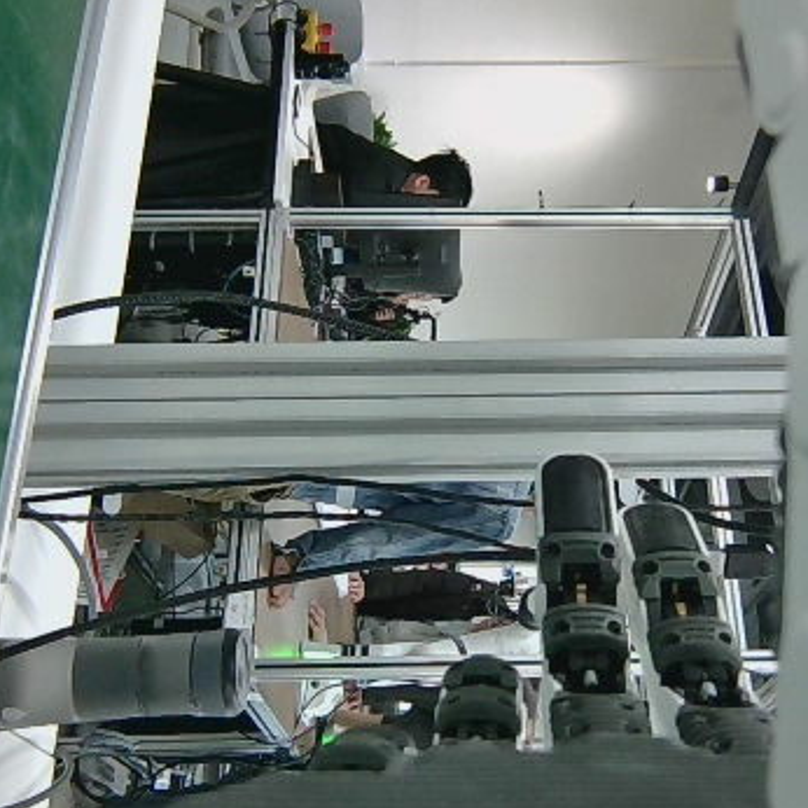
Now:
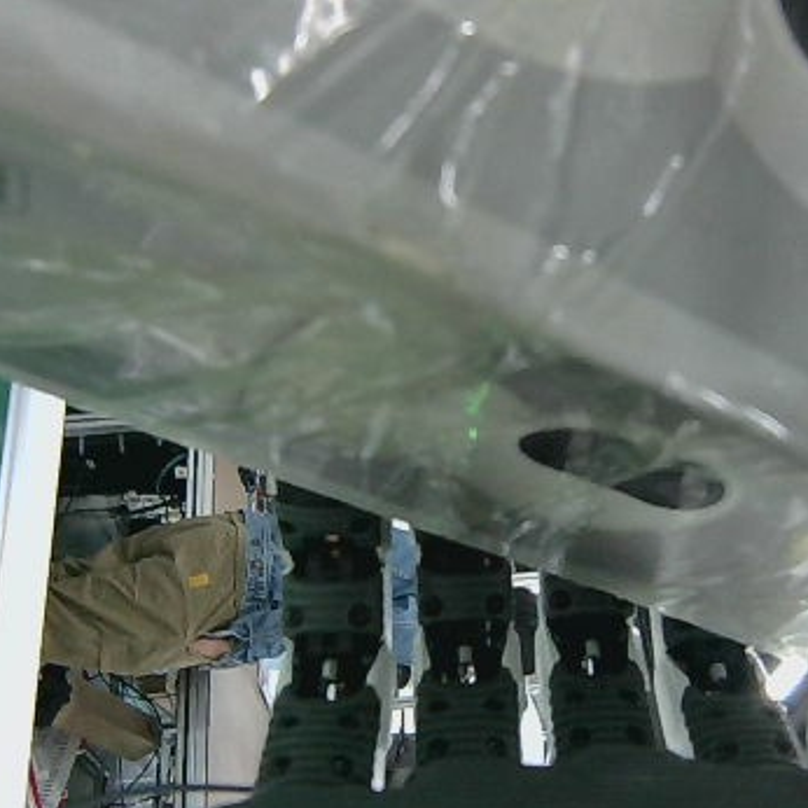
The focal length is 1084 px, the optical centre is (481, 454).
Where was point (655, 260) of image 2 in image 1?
out of view
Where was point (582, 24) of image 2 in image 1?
out of view
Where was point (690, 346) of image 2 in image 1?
out of view
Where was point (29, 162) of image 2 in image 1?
out of view
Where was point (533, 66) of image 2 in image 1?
out of view
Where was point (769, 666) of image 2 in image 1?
out of view
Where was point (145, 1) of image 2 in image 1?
out of view
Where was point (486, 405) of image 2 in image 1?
out of view
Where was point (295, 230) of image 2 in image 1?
out of view
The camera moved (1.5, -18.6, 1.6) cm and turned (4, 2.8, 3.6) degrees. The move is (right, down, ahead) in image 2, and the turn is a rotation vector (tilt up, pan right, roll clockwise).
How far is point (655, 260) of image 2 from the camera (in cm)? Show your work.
Match in image 1: out of view, so can't triangulate
Depth ≈ 8.4 cm
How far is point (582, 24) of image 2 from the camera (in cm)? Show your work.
Match in image 1: out of view, so can't triangulate
Depth ≈ 8.4 cm
